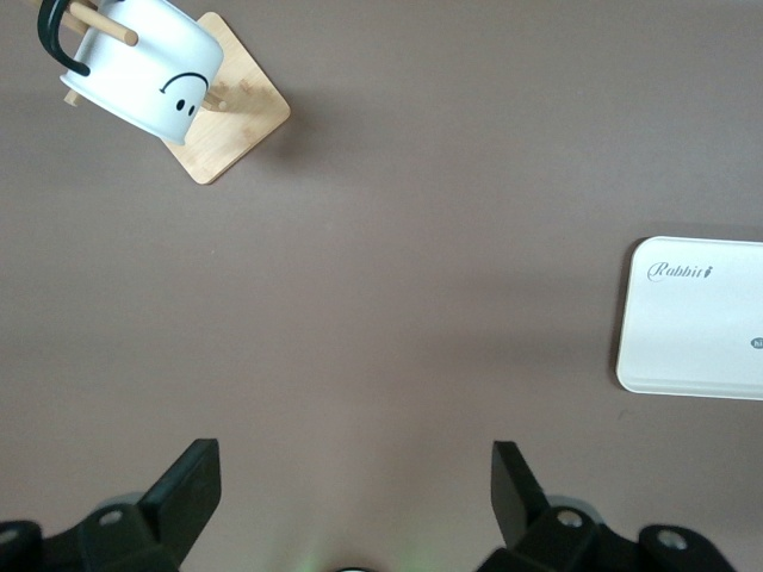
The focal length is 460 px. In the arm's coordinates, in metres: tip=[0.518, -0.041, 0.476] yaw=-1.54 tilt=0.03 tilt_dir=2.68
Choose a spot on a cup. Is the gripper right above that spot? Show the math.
Cup: at (152, 82)
Where the gripper would land: (384, 294)
Gap right in the picture ≈ -0.157 m
Gap up in the picture ≈ 0.195 m
Picture right, in the arm's axes = (cos(yaw), sin(yaw)) = (cos(-1.54), sin(-1.54)) = (0.031, -1.000)
Picture up, in the arm's axes = (-sin(yaw), cos(yaw)) = (1.000, 0.031)
Move = gap right × picture right + gap up × picture up = -0.157 × (0.031, -1.000) + 0.195 × (1.000, 0.031) = (0.190, 0.163) m
Target = tip + move = (0.518, -0.041) + (0.190, 0.163) = (0.708, 0.122) m
Distance to move = √(0.190² + 0.163²) = 0.250 m
Lined up (within 0.02 m)? 0.250 ≥ 0.02, so no
